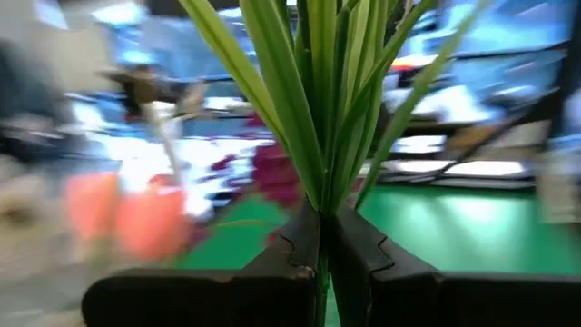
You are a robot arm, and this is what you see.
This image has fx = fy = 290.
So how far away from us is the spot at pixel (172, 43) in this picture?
Roughly 3.47 meters
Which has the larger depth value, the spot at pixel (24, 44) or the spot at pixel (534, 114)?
The spot at pixel (24, 44)
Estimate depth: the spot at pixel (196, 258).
Roughly 0.61 meters
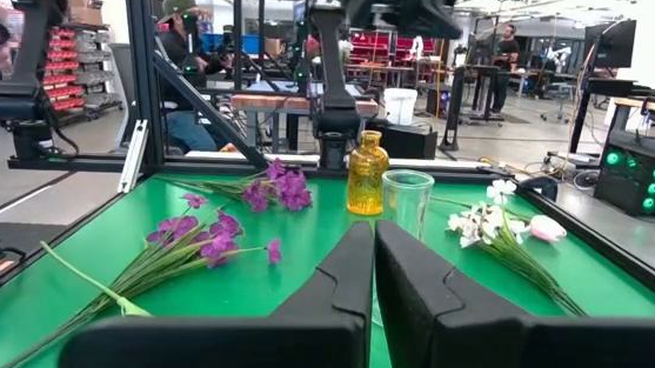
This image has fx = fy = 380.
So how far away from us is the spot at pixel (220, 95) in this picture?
Roughly 2.08 meters
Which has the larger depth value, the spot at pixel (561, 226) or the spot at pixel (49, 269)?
The spot at pixel (561, 226)
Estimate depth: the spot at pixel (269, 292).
Roughly 0.40 meters
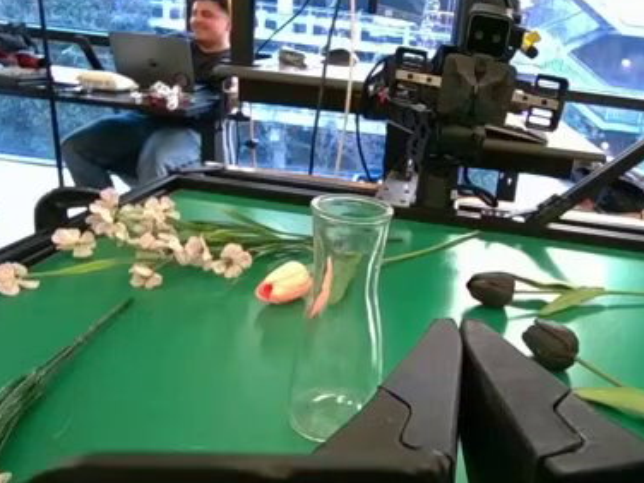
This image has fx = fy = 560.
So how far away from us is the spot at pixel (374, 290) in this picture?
Roughly 0.33 meters
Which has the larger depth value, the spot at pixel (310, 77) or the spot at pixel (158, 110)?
The spot at pixel (158, 110)
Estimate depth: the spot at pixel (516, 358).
Roughly 0.08 meters
